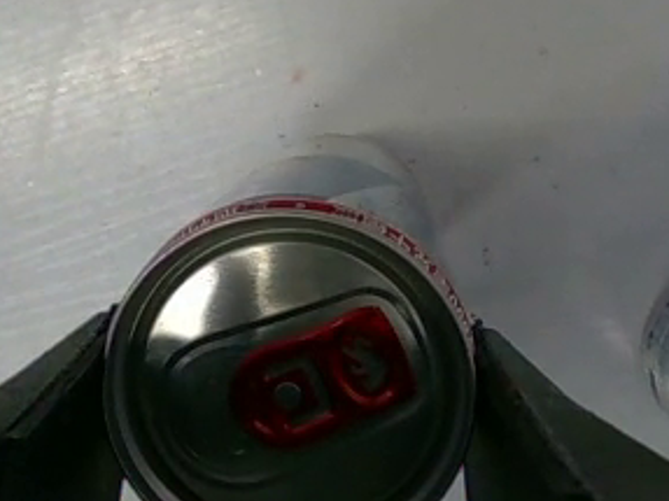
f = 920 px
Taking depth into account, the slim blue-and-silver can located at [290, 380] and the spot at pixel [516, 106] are 6.7 inches apart.
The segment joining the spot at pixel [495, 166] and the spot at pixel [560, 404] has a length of 6.8 inches.
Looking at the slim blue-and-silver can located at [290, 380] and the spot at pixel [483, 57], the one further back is the spot at pixel [483, 57].
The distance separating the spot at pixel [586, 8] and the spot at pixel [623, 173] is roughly 2.0 inches.
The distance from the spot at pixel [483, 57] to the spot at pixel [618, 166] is 2.1 inches.
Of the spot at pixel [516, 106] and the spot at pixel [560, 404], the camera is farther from the spot at pixel [516, 106].
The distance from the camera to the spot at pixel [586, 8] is 10.4 inches.
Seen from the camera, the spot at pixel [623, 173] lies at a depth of 10.7 inches.
